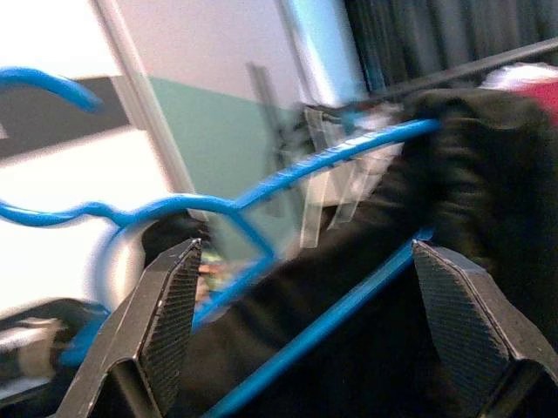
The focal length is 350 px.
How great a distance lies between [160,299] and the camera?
0.08 metres

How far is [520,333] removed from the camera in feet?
0.23

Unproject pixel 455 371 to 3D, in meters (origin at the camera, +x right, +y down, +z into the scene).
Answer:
(0.043, 0.041, 0.086)

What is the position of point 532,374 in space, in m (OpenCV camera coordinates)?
(0.046, 0.031, 0.065)

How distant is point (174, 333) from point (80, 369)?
0.81 inches

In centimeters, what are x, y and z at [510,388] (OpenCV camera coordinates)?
(4.4, 3.6, 6.8)

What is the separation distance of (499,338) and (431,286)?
30 millimetres

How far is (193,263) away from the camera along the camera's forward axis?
0.10 metres

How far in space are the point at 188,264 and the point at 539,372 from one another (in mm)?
80

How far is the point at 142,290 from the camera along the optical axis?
0.08m

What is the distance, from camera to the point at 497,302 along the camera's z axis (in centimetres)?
7.7

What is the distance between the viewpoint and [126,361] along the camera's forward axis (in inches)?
2.57

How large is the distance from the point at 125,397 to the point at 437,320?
0.255 ft

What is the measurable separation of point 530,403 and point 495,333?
0.01 metres

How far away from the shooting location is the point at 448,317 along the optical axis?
0.09 m

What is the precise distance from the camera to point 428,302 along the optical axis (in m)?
0.10

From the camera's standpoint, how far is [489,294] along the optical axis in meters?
0.08
